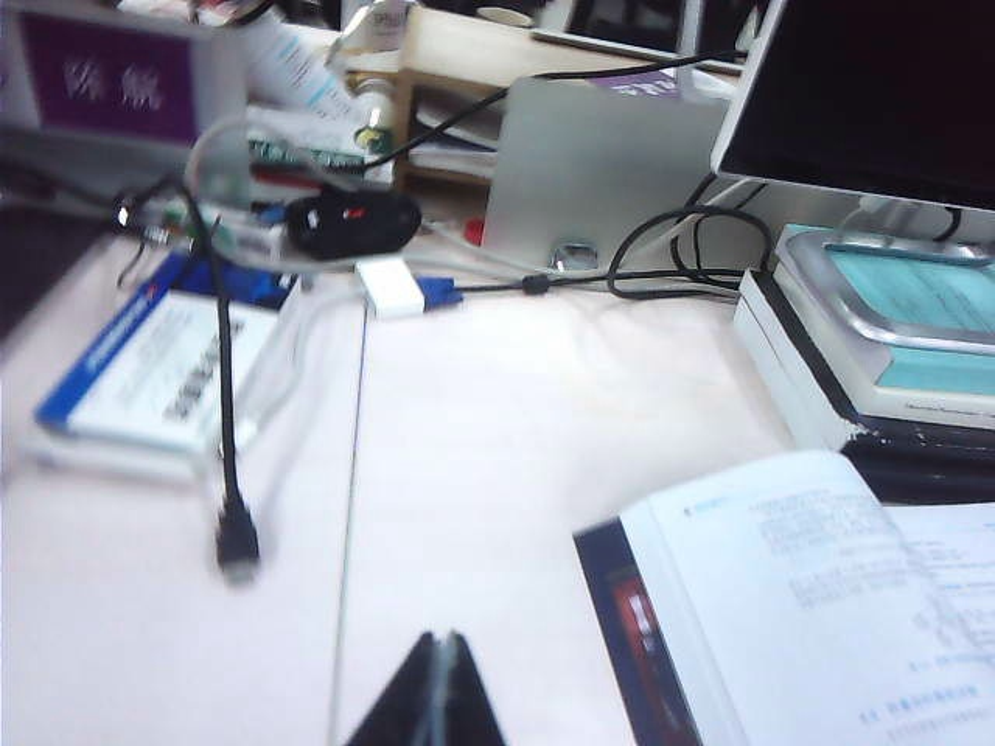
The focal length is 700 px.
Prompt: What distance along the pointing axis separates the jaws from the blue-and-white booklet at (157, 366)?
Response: 32.5 cm

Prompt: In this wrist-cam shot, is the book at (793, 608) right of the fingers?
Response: Yes

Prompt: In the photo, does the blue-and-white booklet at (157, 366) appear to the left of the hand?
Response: Yes

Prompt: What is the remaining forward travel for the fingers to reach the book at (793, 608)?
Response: 18.9 cm

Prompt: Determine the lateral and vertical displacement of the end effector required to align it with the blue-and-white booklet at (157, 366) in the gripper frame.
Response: Left: 21.5 cm and down: 13.1 cm

